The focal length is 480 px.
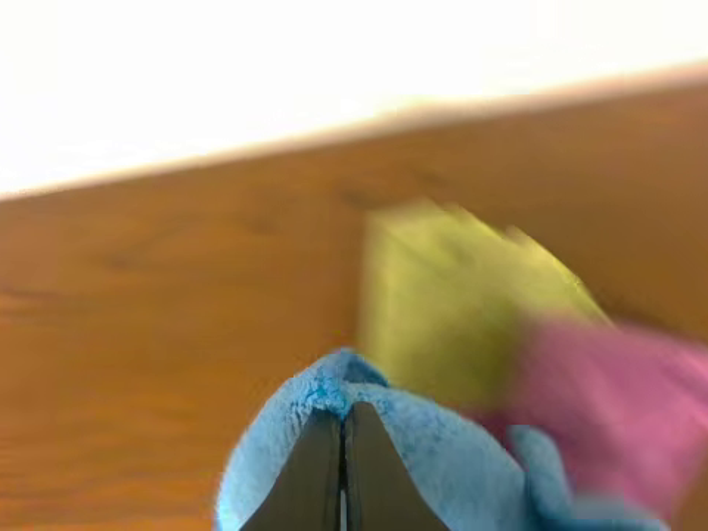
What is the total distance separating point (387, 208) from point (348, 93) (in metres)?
0.12

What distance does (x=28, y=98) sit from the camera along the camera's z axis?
0.42 metres

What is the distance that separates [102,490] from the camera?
0.34 metres

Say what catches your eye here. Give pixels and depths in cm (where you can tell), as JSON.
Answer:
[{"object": "crumpled yellow-green cloth", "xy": [460, 301], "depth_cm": 37.2}, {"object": "blue cloth", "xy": [443, 457]}, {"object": "crumpled purple cloth", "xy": [636, 406], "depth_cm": 29.1}]

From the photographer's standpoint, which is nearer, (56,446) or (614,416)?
(614,416)

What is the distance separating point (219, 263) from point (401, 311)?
174 millimetres

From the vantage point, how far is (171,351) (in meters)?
0.39

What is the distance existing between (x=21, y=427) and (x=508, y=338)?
382mm

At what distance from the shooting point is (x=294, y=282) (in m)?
0.42

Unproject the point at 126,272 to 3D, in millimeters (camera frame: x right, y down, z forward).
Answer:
(-211, 6, 435)

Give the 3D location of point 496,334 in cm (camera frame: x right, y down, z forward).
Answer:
(10.3, 5.0, 35.2)

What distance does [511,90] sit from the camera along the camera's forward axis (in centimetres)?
48.8

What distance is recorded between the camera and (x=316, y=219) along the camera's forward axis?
1.491 ft

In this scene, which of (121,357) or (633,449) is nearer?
(633,449)

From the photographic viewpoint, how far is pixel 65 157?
0.47m

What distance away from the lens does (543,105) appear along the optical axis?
1.671ft

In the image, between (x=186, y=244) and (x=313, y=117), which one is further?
(x=313, y=117)

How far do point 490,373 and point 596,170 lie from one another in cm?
24.9
